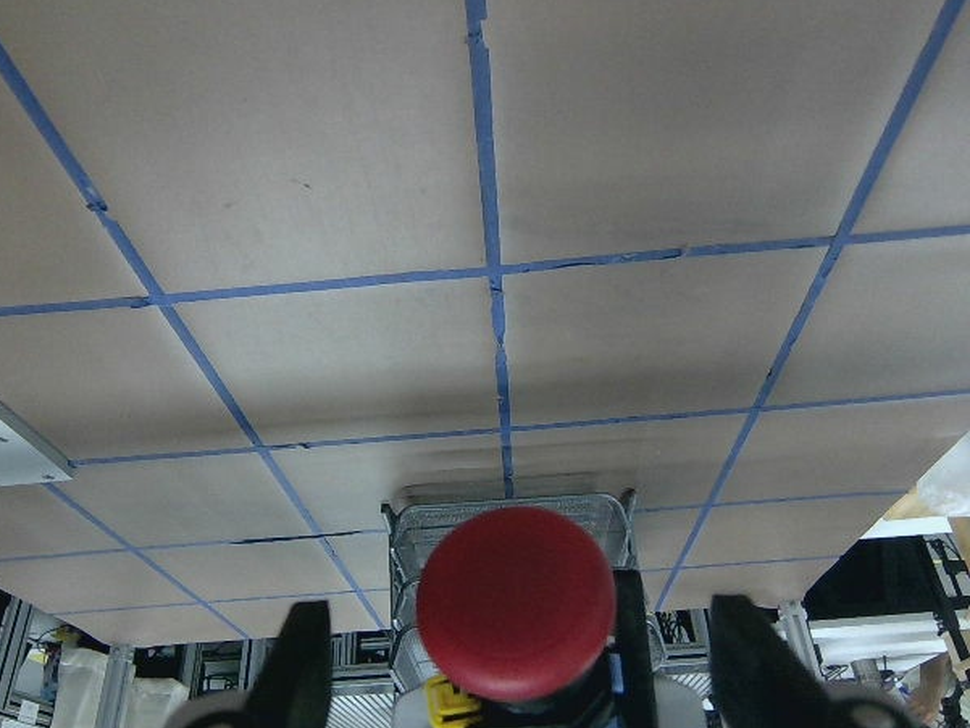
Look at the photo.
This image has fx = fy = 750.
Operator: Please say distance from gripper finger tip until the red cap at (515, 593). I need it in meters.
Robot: Approximately 0.022 m.
